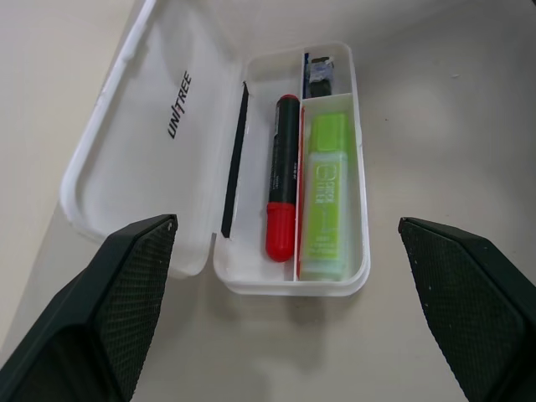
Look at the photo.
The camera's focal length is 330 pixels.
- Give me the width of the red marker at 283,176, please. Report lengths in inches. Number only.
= 0.7
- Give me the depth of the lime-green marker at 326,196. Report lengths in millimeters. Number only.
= 197
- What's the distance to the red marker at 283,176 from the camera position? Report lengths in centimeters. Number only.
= 20.9
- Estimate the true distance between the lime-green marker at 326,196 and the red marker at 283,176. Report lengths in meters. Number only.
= 0.030
